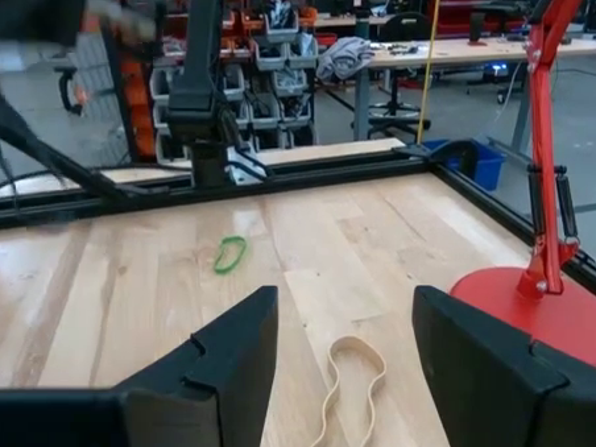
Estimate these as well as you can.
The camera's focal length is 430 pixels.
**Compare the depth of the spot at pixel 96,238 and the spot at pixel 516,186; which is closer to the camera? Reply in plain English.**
The spot at pixel 96,238.

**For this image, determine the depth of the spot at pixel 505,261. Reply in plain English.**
The spot at pixel 505,261 sits about 48.5 cm away.

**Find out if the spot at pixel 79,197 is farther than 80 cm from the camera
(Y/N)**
N

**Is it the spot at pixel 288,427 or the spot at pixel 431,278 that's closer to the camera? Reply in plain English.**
The spot at pixel 288,427 is nearer.

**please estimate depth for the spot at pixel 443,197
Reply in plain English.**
It's 63.4 cm away.

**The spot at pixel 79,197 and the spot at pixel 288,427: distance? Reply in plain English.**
roughly 48.6 cm

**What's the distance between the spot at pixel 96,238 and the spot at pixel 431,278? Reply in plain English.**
It comes to 42.4 cm.

